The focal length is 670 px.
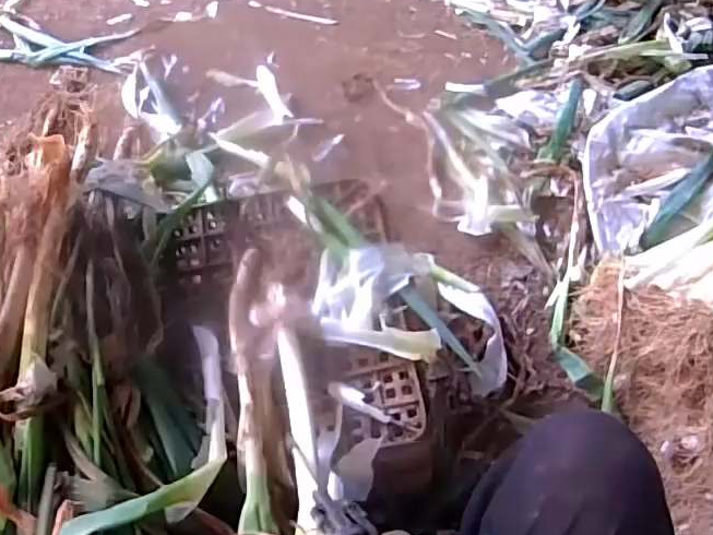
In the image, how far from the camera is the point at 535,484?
0.50 metres

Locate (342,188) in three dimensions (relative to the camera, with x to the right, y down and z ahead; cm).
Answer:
(-1.8, -10.7, 90.8)

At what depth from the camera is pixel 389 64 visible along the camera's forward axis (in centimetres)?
138.9

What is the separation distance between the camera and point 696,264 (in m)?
0.96

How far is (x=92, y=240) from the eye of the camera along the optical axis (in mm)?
815

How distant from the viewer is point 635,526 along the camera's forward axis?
0.45m

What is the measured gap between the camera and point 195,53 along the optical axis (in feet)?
4.62

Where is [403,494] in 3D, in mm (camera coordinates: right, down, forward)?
(66, 311, 887)

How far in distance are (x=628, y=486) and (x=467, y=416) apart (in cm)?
52.1

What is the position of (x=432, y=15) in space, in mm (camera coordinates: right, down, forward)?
(175, -581, 1462)

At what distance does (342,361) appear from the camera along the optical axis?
0.78 m

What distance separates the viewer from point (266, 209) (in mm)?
897

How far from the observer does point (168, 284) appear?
886mm
